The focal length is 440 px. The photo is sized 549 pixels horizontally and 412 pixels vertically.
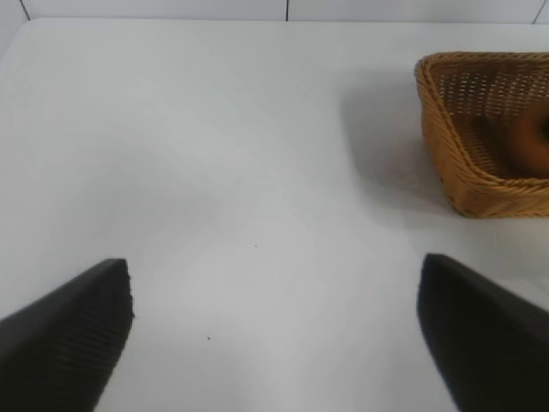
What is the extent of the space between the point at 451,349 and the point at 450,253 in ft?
1.120

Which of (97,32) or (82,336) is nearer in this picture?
(82,336)

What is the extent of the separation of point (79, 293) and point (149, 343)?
0.944 feet

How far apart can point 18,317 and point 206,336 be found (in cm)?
29.3

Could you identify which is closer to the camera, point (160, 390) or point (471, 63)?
point (160, 390)

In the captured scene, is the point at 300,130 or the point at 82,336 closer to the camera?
the point at 82,336

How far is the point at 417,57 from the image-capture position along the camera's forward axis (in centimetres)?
63.1

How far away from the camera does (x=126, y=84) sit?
0.570 meters

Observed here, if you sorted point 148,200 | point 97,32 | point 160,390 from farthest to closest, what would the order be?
point 97,32, point 148,200, point 160,390

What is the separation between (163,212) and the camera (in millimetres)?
443

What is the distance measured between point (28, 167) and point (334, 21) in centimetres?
47.1

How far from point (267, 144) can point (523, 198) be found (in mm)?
265

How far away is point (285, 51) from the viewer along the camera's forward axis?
63.1cm

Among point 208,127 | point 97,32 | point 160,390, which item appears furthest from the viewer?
point 97,32

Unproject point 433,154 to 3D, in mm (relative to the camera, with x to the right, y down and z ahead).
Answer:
(162, -43, 470)

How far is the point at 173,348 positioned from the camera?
0.357 m

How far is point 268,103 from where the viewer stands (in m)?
0.558

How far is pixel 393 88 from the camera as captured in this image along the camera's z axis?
0.585 metres

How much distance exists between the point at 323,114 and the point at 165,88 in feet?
0.670

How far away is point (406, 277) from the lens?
40.6cm

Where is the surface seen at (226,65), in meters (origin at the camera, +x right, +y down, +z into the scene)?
(-0.073, -0.175, 0.604)

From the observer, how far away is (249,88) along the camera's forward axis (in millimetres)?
574

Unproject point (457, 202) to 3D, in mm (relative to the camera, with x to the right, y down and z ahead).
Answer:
(172, 8, 430)
